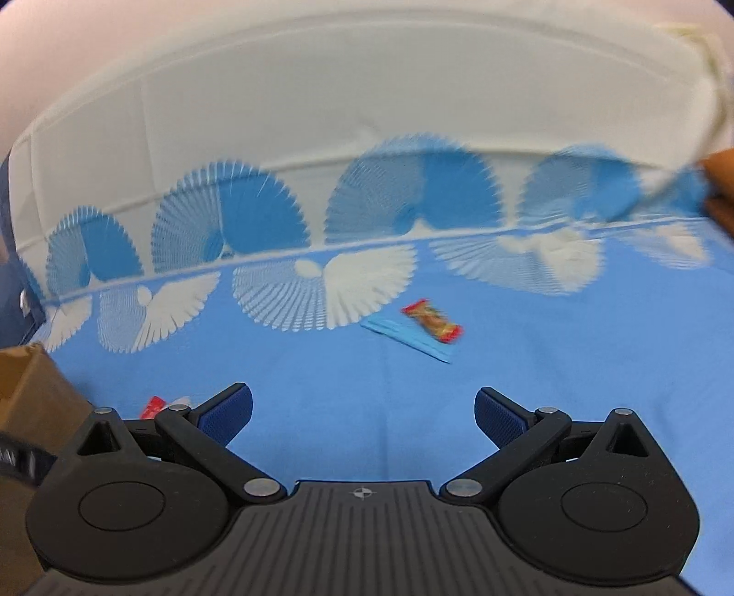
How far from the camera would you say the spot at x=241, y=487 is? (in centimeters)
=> 5.7 cm
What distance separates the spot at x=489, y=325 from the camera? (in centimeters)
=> 35.2 cm
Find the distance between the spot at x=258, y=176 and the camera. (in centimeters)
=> 44.8 cm
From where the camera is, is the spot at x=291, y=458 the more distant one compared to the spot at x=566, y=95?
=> No
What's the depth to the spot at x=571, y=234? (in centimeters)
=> 45.0 cm
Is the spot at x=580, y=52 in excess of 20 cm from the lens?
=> Yes
